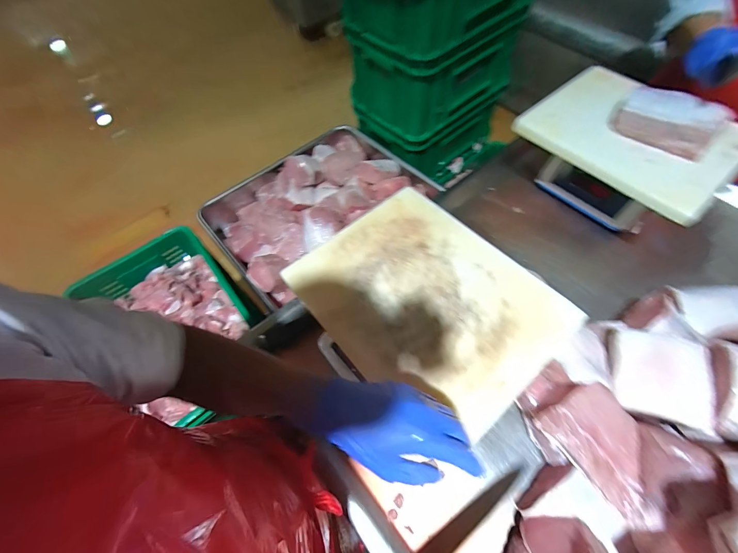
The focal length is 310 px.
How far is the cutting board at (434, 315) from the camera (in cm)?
49.9
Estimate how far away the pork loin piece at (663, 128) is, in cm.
63.4
